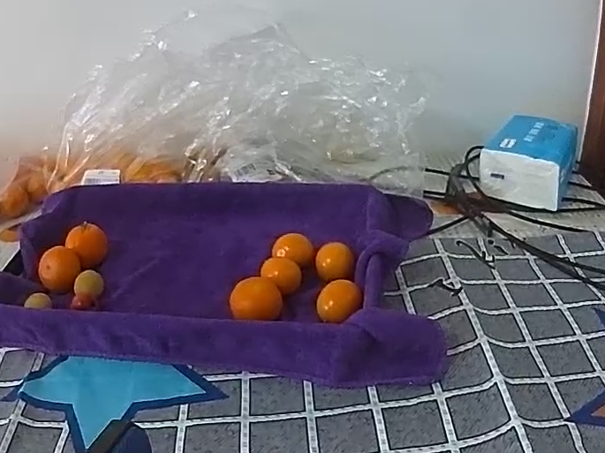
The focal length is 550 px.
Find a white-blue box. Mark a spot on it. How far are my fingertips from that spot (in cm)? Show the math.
Where the fingertips would meet: pixel (388, 420), depth ~ 12.9 cm
White-blue box: pixel (528, 173), depth ~ 54.7 cm
Forward = object depth - fingertip depth = 54.7 - 12.9 = 41.8 cm
Right of the fingertips ~ 15.0 cm
Down from the fingertips ~ -13.8 cm
Distance = sqrt(forward**2 + right**2 + down**2) = sqrt(41.8**2 + 15.0**2 + (-13.8)**2) = 46.5 cm
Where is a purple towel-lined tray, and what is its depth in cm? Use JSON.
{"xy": [197, 341], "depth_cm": 35.6}
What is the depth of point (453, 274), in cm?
45.0
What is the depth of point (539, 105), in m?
0.682
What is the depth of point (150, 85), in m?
0.550
